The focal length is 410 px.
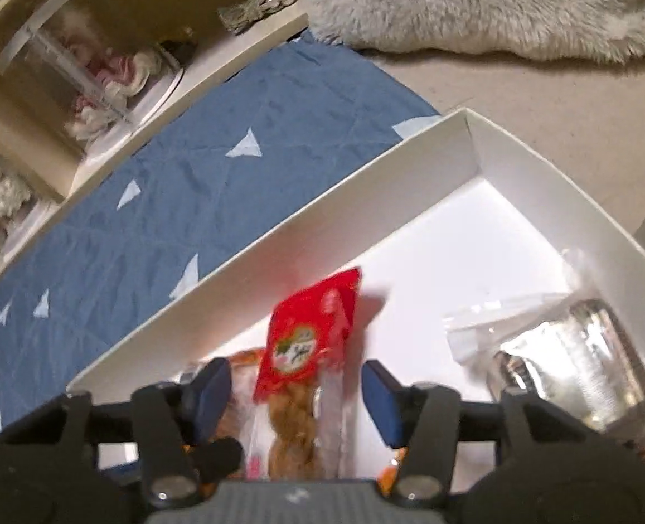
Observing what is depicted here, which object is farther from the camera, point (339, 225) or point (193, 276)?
point (193, 276)

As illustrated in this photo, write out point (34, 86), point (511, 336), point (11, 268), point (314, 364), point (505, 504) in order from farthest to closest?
point (11, 268)
point (34, 86)
point (314, 364)
point (511, 336)
point (505, 504)

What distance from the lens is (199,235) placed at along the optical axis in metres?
0.331

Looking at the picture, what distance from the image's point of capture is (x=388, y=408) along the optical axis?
103 mm

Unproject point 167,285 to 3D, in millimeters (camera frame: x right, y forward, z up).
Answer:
(-125, 320, -18)

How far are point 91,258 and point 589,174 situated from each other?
45.7 centimetres

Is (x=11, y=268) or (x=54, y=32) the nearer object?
(x=54, y=32)

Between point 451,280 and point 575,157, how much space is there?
0.130 metres

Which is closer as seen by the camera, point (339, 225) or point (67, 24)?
point (339, 225)

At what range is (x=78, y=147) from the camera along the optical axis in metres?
0.551

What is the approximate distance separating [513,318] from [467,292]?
40 mm

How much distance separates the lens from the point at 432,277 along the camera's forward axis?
22.6 cm

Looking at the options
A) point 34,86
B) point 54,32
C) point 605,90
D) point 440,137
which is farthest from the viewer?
point 34,86

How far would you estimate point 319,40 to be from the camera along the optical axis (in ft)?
1.287

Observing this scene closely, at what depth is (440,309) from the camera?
0.703 ft

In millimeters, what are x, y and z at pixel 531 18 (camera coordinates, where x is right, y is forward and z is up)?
(164, 250, 187)

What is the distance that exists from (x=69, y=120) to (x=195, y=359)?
0.458m

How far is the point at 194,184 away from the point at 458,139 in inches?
9.60

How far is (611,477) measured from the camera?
5.1 cm

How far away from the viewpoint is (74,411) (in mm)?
74

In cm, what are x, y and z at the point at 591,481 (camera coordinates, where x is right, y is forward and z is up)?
(4.5, 5.1, -3.6)

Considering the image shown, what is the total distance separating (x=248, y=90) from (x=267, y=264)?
255mm

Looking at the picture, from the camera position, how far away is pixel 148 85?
49.8cm
